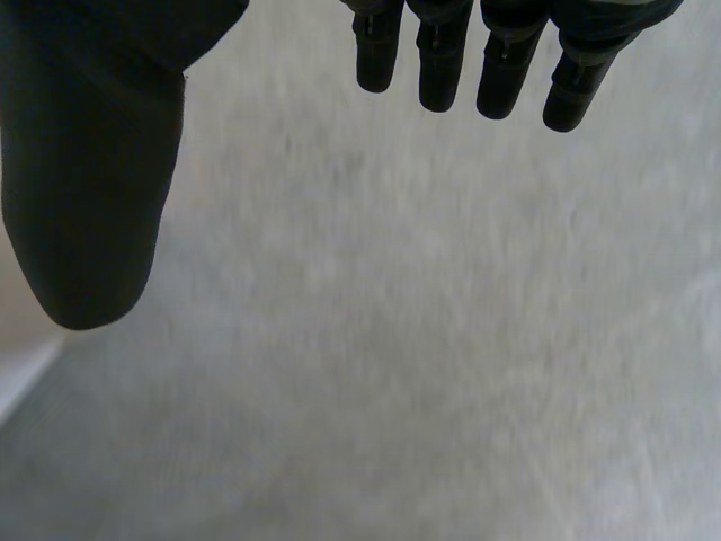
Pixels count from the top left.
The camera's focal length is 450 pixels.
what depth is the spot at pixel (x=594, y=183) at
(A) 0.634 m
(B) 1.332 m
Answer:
(A) 0.634 m
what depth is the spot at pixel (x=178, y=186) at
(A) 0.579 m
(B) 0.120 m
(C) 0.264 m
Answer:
(A) 0.579 m
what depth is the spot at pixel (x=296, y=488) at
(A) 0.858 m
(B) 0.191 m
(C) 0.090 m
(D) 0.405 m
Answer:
(A) 0.858 m
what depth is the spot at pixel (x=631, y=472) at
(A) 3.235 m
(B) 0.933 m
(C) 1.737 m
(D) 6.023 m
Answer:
(B) 0.933 m
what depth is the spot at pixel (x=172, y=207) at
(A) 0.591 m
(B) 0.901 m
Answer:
(A) 0.591 m
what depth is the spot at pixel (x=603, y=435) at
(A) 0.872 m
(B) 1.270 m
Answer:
(A) 0.872 m
